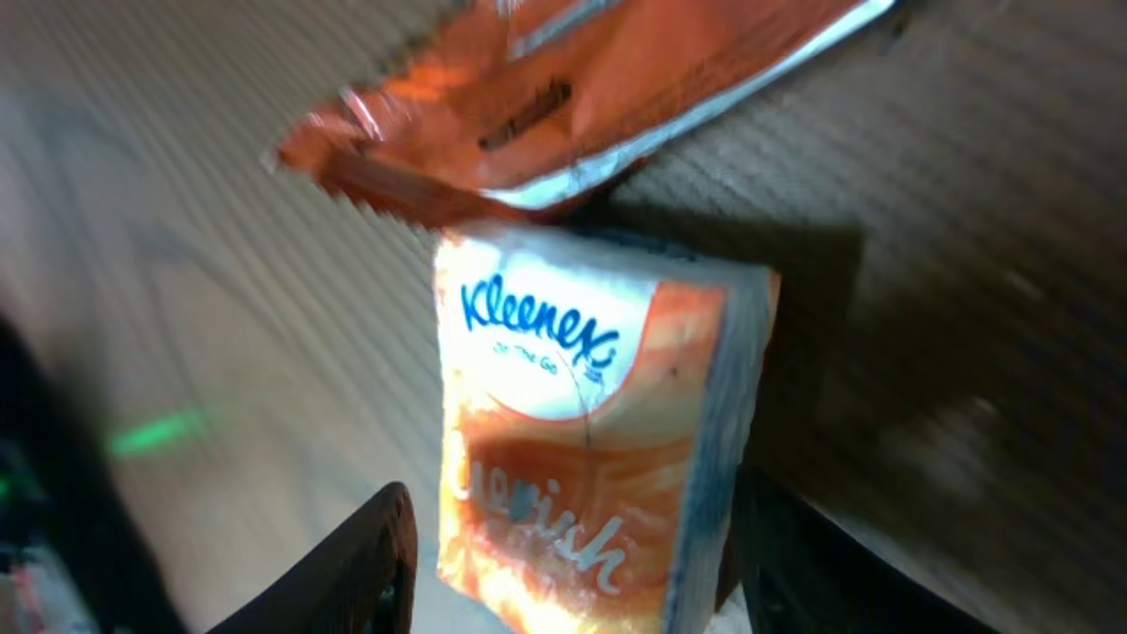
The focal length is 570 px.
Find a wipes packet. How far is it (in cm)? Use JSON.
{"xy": [604, 335], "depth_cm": 8.0}
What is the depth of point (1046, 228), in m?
0.074
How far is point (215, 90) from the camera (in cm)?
17.4
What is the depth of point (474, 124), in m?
0.077
